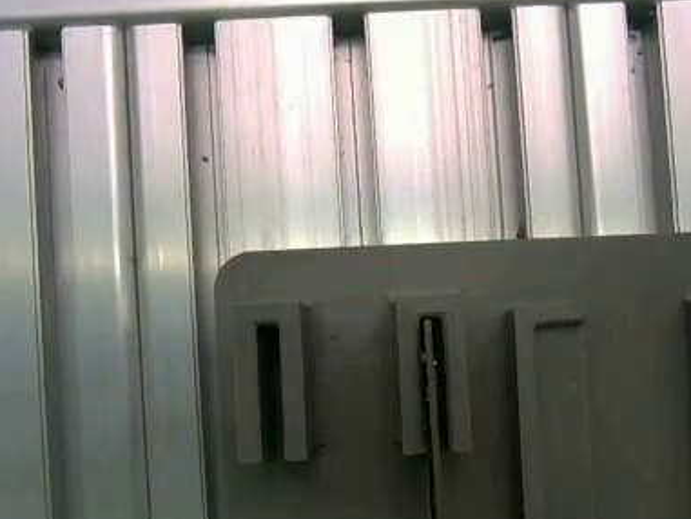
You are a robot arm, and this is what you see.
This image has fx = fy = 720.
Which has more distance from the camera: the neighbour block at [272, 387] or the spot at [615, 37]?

I think the spot at [615, 37].

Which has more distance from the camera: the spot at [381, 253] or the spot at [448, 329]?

I think the spot at [381, 253].

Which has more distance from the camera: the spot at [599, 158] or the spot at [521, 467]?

I think the spot at [599, 158].

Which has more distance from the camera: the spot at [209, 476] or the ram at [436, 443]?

I think the spot at [209, 476].

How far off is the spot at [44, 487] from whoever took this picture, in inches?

It's 7.3 inches away.

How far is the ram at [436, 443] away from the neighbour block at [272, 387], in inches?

Roughly 1.5 inches in a straight line.

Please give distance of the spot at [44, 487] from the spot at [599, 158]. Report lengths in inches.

Approximately 6.6 inches.

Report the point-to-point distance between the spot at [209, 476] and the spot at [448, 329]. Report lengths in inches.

Looks like 3.0 inches.

